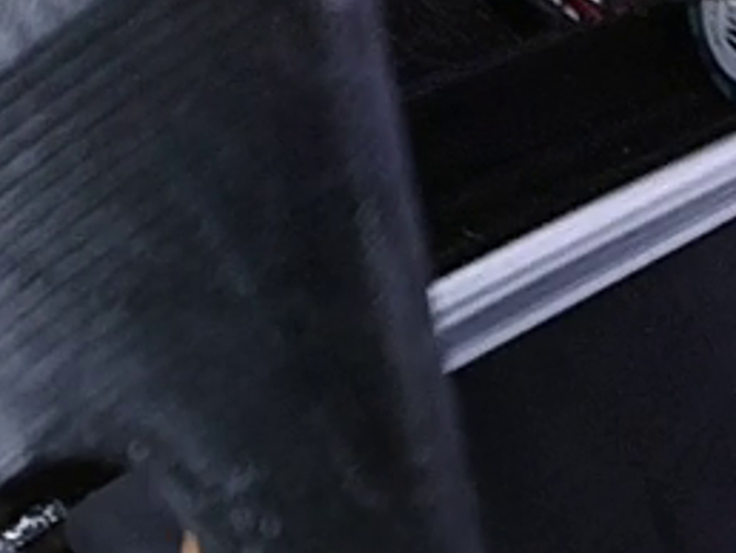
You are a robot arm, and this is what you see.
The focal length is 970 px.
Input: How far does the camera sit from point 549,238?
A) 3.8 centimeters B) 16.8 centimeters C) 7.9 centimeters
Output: B)
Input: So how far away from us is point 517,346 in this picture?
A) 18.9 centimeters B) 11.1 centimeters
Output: A)
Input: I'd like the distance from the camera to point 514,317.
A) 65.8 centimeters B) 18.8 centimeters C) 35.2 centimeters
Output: B)
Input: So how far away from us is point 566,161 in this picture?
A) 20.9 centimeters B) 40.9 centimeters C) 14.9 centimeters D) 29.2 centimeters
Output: A)
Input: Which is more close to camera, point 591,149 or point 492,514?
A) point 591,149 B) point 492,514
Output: B)
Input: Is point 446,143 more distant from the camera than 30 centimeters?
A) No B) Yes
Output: A)
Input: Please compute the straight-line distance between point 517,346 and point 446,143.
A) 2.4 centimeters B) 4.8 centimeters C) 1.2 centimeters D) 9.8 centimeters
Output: B)
